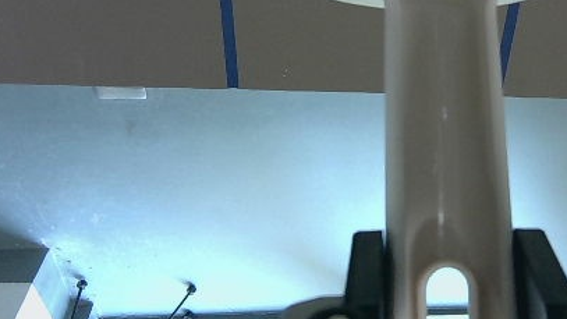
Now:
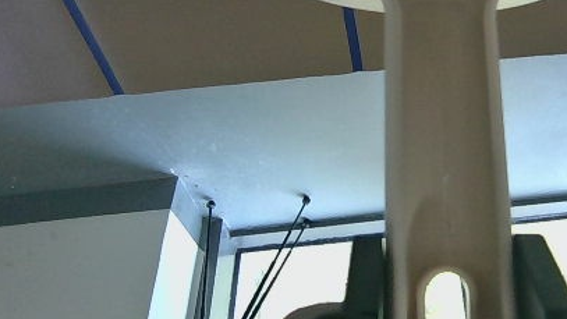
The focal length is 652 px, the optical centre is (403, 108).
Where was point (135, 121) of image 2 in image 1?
[9, 178]
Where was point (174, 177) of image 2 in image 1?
[44, 249]
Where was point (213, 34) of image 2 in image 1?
[69, 21]
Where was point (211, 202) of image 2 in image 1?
[82, 282]
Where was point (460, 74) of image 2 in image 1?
moved
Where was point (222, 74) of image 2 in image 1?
[74, 73]
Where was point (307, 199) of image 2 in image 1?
[192, 288]
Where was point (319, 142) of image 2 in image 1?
[214, 224]
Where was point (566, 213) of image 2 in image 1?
out of view
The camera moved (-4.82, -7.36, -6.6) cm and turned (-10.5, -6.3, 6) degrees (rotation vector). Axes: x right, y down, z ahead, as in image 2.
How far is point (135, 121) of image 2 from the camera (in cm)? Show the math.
In image 1: (9, 178)
Lens distortion: small
Without the rotation = (9, 178) rotated by (10.5, 6.3, -6) degrees = (106, 92)
Parallax in x = 106 - 135 = -29 px
Pixels from centre = 106 - 403 = -297 px
Depth = (focal length × move right - pixels from centre × move ahead) / parallax = (652 × (-4.82) - (-297) × (-6.6)) / (-29) = (-3142.64 - 1960.2) / (-29) = -5102.84 / (-29) = 176.0 cm
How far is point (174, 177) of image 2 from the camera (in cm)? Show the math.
In image 1: (44, 249)
Lens distortion: small
Without the rotation = (44, 249) rotated by (10.5, 6.3, -6) degrees = (149, 154)
Parallax in x = 149 - 174 = -25 px
Pixels from centre = 149 - 403 = -254 px
Depth = (focal length × move right - pixels from centre × move ahead) / parallax = (652 × (-4.82) - (-254) × (-6.6)) / (-25) = (-3142.64 - 1676.4) / (-25) = -4819.04 / (-25) = 192.8 cm
